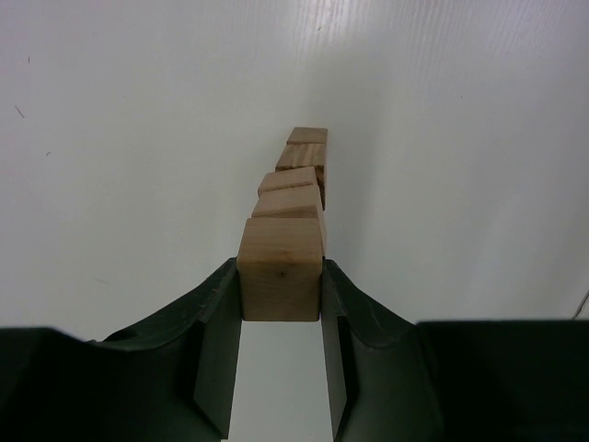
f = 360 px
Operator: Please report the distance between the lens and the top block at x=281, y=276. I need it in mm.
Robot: 129 mm, roughly.
